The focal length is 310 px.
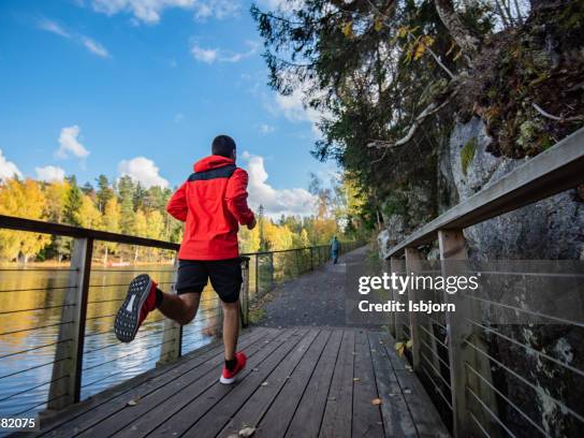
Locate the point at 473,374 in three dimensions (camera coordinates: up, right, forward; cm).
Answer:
(-73, 86, 150)

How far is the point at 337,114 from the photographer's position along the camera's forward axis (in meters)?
6.71

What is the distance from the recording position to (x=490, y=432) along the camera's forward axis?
1.42 m

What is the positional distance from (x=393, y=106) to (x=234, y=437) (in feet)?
20.3

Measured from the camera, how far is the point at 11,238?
32.5 m

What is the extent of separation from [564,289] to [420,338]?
1111mm

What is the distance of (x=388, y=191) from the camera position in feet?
26.8

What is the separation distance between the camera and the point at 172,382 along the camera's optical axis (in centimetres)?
243

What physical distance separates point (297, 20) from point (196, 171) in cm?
494

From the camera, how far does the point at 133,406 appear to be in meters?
1.99

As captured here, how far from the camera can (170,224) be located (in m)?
67.1

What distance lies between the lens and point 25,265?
34.4 meters

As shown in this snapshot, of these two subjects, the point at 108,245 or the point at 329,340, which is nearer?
the point at 329,340

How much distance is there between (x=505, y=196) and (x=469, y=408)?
3.59 feet

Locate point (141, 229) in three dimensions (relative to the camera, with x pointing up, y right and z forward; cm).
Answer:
(-171, -2515, 5200)

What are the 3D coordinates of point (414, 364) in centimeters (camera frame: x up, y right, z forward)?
(-125, 106, 273)

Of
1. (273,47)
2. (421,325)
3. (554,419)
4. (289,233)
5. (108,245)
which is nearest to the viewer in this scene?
(554,419)

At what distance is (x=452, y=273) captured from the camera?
1.57 meters

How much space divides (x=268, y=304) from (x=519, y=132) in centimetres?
682

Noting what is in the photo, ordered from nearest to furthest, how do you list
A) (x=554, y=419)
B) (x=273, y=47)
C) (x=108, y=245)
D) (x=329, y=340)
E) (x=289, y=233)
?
(x=554, y=419)
(x=329, y=340)
(x=273, y=47)
(x=108, y=245)
(x=289, y=233)

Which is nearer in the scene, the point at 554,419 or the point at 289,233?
the point at 554,419

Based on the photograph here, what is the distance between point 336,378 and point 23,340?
7.57m
